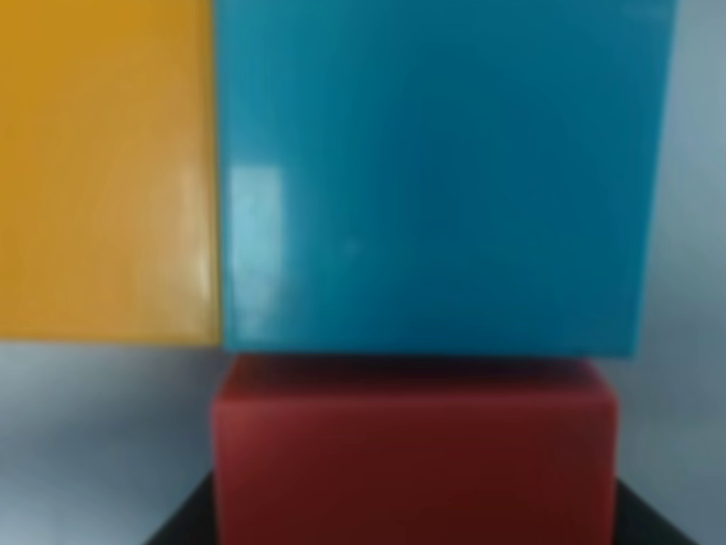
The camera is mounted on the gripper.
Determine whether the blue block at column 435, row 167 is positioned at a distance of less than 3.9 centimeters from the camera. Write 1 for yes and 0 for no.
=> 0
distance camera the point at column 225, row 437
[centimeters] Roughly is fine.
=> Approximately 8 centimeters.
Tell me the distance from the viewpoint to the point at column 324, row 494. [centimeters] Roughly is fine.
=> I'd estimate 8 centimeters.
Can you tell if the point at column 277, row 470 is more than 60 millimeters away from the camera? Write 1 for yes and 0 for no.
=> 1
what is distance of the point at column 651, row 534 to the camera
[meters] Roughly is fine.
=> Around 0.09 meters.
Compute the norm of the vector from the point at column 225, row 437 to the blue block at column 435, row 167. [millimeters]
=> Roughly 36 millimeters in a straight line.
